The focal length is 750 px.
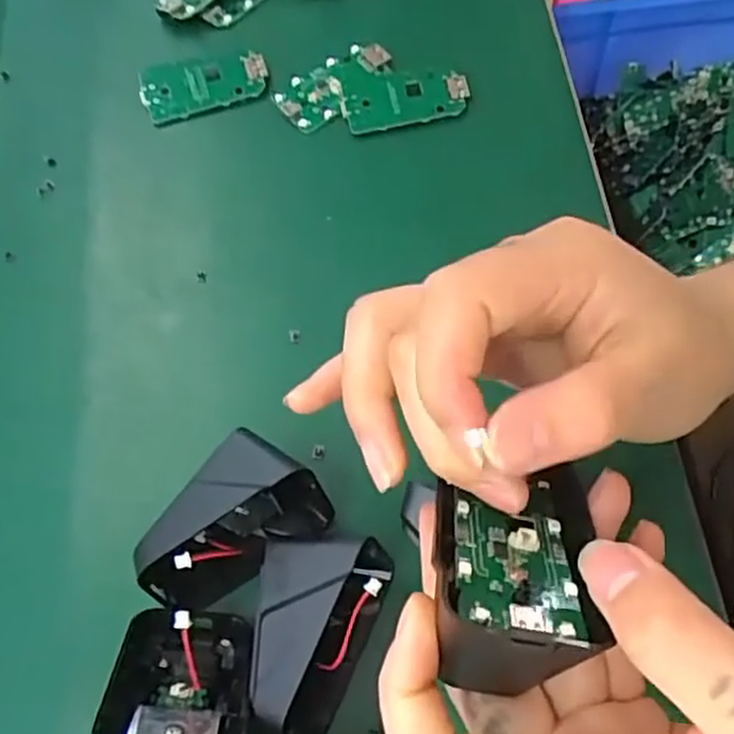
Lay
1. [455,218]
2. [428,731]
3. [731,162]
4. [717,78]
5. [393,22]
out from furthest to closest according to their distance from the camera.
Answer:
1. [717,78]
2. [731,162]
3. [393,22]
4. [455,218]
5. [428,731]

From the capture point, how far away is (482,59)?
1.307 feet

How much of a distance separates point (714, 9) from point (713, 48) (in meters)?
0.046

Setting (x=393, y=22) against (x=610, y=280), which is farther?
(x=393, y=22)

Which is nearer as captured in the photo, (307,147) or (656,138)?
(307,147)

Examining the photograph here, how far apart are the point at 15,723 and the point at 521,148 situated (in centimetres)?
33.9

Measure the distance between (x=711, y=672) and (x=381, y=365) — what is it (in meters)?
0.108

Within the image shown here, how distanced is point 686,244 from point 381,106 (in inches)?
18.41

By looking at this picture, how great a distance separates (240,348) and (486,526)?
0.176 metres

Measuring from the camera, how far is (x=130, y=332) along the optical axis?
34.2 centimetres

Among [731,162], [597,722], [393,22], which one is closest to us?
[597,722]

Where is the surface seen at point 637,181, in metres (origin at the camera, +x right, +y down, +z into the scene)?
(0.282, -0.192, 0.780)

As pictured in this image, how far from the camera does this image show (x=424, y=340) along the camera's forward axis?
178 millimetres

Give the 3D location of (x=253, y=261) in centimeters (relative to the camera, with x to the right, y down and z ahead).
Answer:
(-5.3, -4.9, 35.6)

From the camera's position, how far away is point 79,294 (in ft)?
1.142

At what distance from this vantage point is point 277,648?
244 millimetres

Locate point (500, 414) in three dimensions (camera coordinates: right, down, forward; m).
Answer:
(0.032, 0.011, 0.176)

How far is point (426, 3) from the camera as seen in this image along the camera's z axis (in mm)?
421

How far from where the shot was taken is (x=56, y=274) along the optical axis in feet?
1.156

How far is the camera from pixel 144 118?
393mm

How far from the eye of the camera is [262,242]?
0.358m

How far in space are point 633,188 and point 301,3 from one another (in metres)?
0.477

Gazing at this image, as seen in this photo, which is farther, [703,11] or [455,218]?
[703,11]
